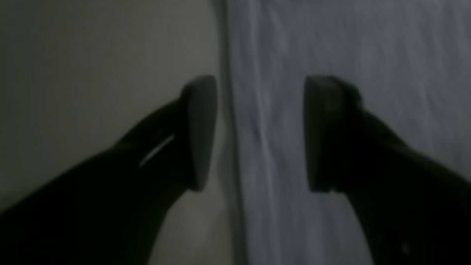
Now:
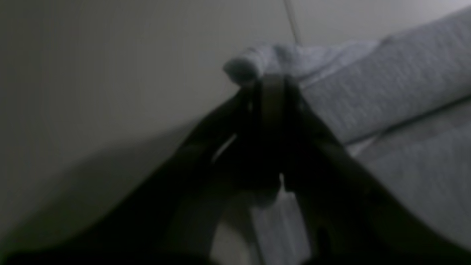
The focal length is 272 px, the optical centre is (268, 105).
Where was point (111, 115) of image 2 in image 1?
[186, 28]
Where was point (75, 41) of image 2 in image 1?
out of view
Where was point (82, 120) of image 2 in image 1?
[165, 28]
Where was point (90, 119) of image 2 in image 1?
[171, 28]
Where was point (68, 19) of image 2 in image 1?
out of view
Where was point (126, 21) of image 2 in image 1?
out of view
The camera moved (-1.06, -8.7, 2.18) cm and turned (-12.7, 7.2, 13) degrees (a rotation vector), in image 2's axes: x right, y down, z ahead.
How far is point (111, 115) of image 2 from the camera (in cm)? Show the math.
In image 1: (186, 28)
Lens distortion: small
Without the rotation = (186, 28) rotated by (12.7, -7.2, -13) degrees = (113, -20)
Disparity in y = -20 - 115 = -135 px
Pixels from centre = -20 - 105 = -125 px
Depth = (focal length * move down - pixels from centre * move ahead) / disparity = (272 * (-8.7) - (-125) * 2.18) / (-135) = (-2366.4 - (-272.5)) / (-135) = -2093.9 / (-135) = 15.5 cm
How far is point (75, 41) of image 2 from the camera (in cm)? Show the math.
In image 1: out of view, so can't triangulate
Estimated depth ~ 15.6 cm
